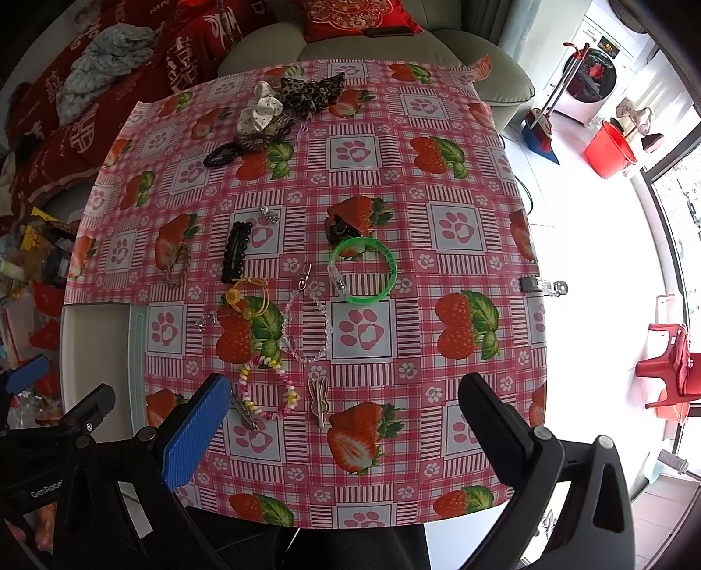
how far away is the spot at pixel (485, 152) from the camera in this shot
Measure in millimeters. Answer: Around 342 millimeters.
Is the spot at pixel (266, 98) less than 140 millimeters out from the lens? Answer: no
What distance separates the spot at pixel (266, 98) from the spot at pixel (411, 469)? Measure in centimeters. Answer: It comes to 54.5 centimeters.
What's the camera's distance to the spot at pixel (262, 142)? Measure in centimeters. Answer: Depth: 34.5 centimeters.
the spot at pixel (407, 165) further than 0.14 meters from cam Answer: yes
